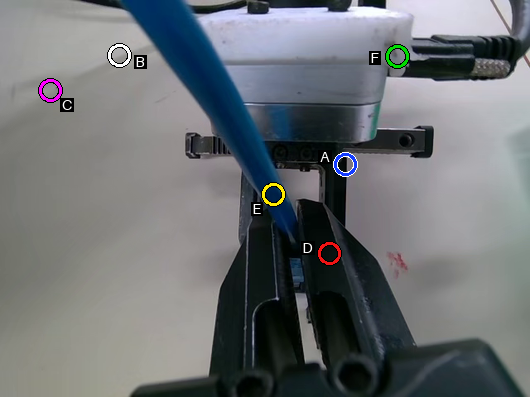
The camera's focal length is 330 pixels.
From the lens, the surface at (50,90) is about 21 centimetres away.
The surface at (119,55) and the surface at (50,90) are 5 centimetres apart.
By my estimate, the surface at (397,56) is 8 centimetres from the camera.
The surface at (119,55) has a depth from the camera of 22 centimetres.
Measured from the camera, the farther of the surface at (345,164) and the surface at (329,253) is the surface at (345,164).
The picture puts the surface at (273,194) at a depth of 7 centimetres.
